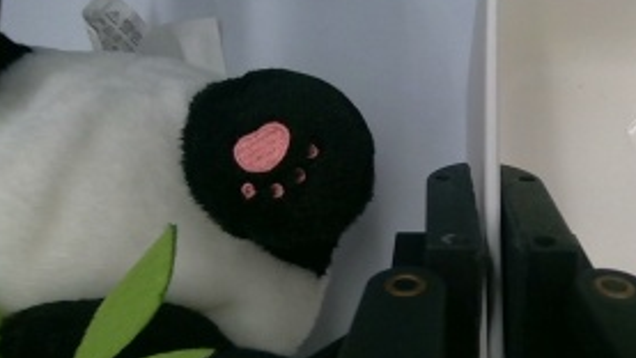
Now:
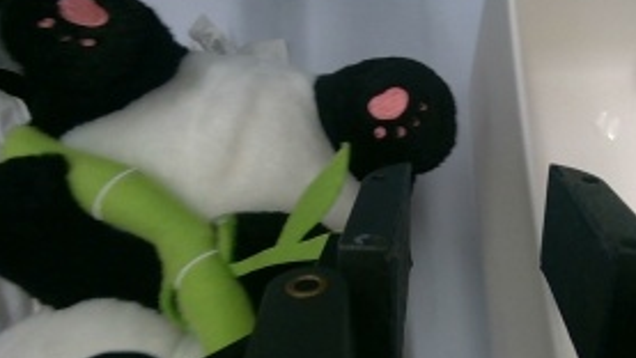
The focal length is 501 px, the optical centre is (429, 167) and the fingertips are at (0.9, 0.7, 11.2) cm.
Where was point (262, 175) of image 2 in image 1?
[90, 245]
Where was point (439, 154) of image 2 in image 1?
[343, 217]
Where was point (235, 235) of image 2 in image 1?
[20, 351]
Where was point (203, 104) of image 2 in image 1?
[10, 139]
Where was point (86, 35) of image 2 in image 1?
out of view
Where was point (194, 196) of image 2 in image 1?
out of view
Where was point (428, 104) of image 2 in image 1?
[320, 148]
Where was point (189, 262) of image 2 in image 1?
out of view
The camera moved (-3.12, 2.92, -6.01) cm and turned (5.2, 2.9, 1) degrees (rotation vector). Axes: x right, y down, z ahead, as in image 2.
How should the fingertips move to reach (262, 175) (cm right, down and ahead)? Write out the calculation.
Same point in image 1: (90, 245)
Lens distortion: small
Without the rotation = (90, 245) rotated by (-5.2, -2.9, -1) degrees = (46, 303)
Disparity in x = 46 - 262 = -216 px
Pixels from centre = 46 - 429 = -383 px
Depth = (focal length * move right - pixels from centre * move ahead) / disparity = (501 * (-3.12) - (-383) * (-6.01)) / (-216) = (-1563.12 - 2301.83) / (-216) = -3864.95 / (-216) = 17.9 cm
Right of the camera = (x - centre x) * depth / focal length = (262 - 429) * 17.9 / 501 = -6.0 cm
Down from the camera = (y - centre y) * depth / focal length = (175 - 167) * 17.9 / 501 = 0.3 cm
From the fingertips = (right, down, depth) - fingertips = (-6.0, 0.3, 17.9) - (0.9, 0.7, 11.2) = (-6.9, -0.4, 6.7) cm
Between the fingers? no
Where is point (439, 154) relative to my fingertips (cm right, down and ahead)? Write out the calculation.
Same point in image 1: (343, 217)
Lens distortion: small
Without the rotation = (343, 217) rotated by (-5.2, -2.9, -1) degrees = (317, 266)
Disparity in x = 317 - 439 = -122 px
Pixels from centre = 317 - 429 = -112 px
Depth = (focal length * move right - pixels from centre * move ahead) / disparity = (501 * (-3.12) - (-112) * (-6.01)) / (-122) = (-1563.12 - 673.12) / (-122) = -2236.24 / (-122) = 18.3 cm
Right of the camera = (x - centre x) * depth / focal length = (439 - 429) * 18.3 / 501 = 0.4 cm
Down from the camera = (y - centre y) * depth / focal length = (154 - 167) * 18.3 / 501 = -0.5 cm
From the fingertips = (right, down, depth) - fingertips = (0.4, -0.5, 18.3) - (0.9, 0.7, 11.2) = (-0.5, -1.2, 7.1) cm
Between the fingers? no
